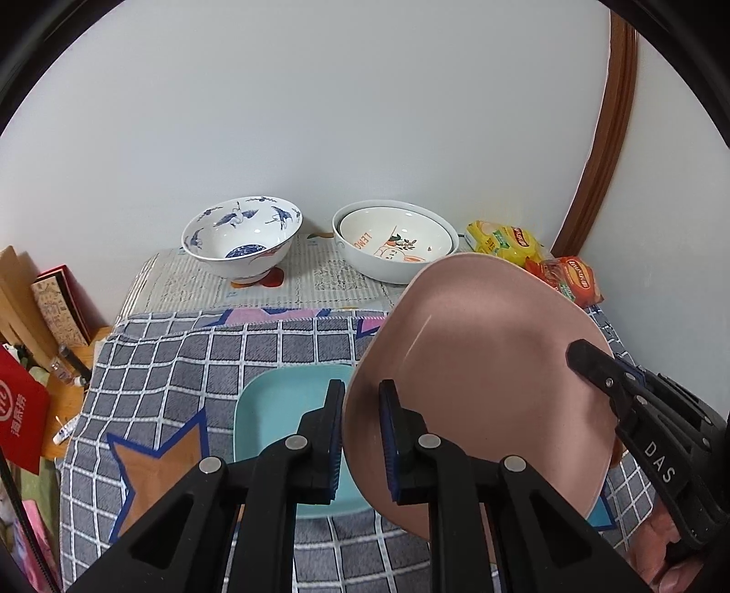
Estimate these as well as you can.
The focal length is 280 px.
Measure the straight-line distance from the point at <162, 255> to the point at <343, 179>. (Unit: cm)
About 36.3 centimetres.

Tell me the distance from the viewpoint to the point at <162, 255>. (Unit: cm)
About 42.2 centimetres.

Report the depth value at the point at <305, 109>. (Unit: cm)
About 34.4 centimetres.

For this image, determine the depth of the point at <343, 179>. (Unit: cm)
About 44.4 centimetres.

